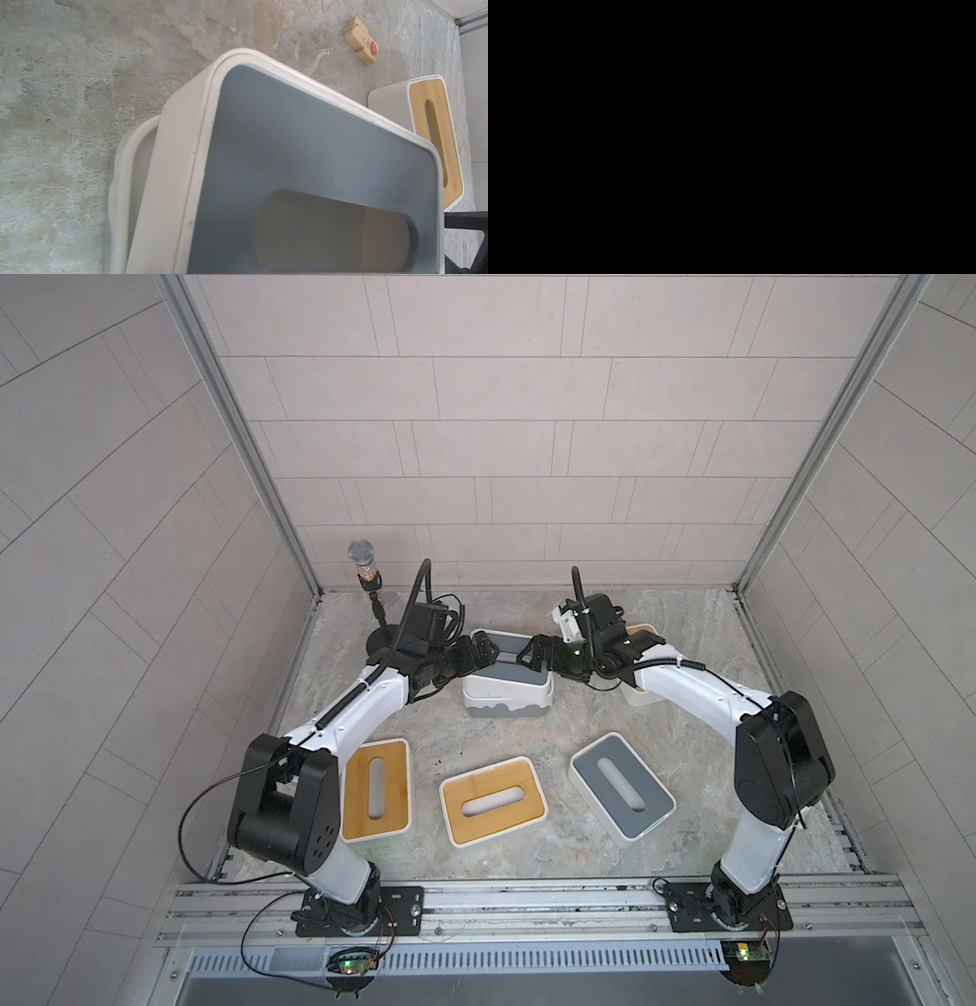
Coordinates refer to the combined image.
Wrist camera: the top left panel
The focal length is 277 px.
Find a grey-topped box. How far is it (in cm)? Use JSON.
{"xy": [313, 175], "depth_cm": 12.1}
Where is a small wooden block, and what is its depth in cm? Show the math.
Location: (361, 39)
Endpoints: (348, 22), (376, 61)
Apparent span = sqrt((376 - 348)^2 + (61 - 22)^2) = 48 px
True span: about 6.7 cm
Depth = focal length * true span / apparent span = 277 * 6.7 / 48 = 38.7 cm
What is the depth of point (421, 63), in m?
0.515
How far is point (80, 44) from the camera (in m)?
0.200
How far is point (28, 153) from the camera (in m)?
0.177
